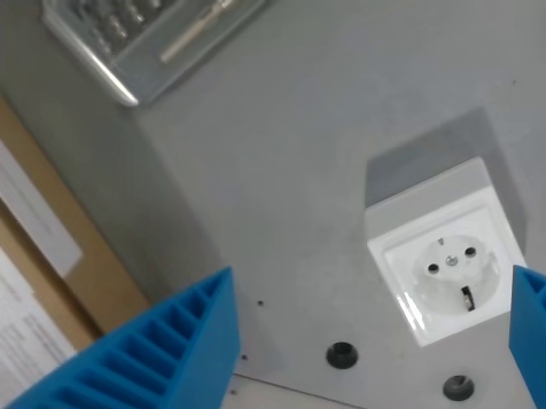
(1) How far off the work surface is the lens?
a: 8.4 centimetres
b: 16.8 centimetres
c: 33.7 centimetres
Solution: c: 33.7 centimetres
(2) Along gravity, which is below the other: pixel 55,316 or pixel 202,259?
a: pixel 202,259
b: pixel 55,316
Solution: a: pixel 202,259
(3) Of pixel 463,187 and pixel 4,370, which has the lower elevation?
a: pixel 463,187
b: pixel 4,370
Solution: a: pixel 463,187
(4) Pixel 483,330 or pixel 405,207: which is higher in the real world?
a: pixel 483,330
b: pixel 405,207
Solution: b: pixel 405,207
